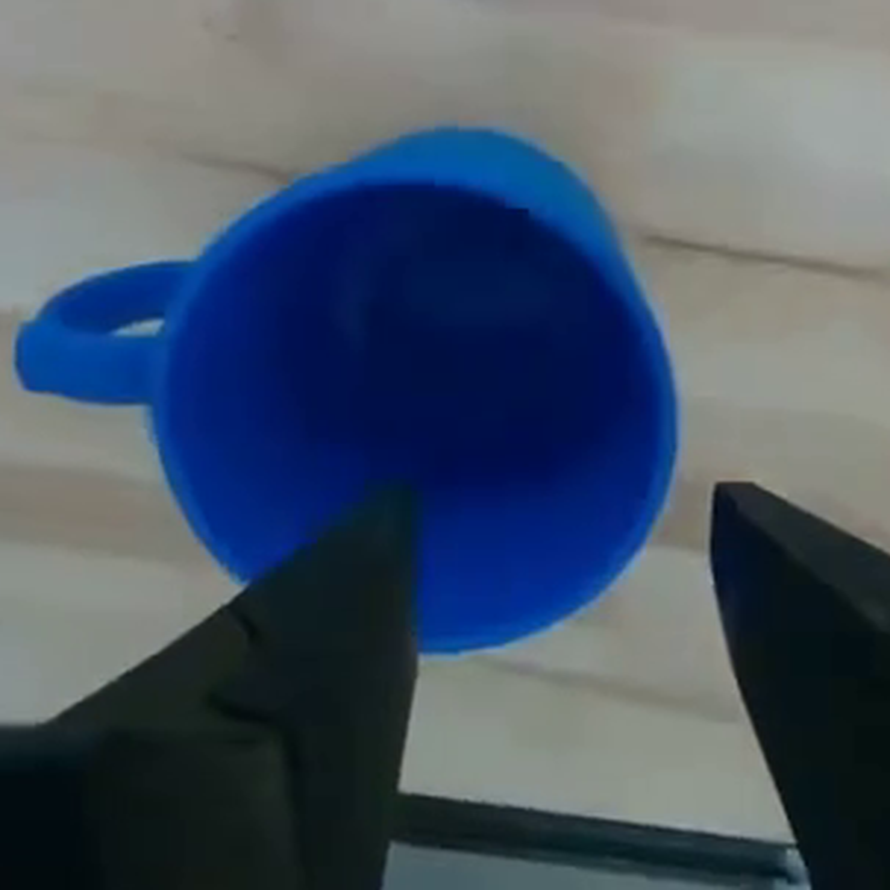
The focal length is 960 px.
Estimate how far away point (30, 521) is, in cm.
27.4
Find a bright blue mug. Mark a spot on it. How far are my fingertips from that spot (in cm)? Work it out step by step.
Where the fingertips would meet: at (596, 527), depth ≈ 10.9 cm
Bright blue mug: at (409, 336), depth ≈ 23.7 cm
Forward = object depth − fingertip depth = 23.7 − 10.9 = 12.8 cm
Right of the fingertips ≈ -3.4 cm
Down from the fingertips ≈ -2.5 cm
Straight-line distance = √(forward² + right² + down²) = √(12.8² + (-3.4)² + (-2.5)²) = 13.5 cm
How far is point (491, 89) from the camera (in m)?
0.23
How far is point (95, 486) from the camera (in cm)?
26.9
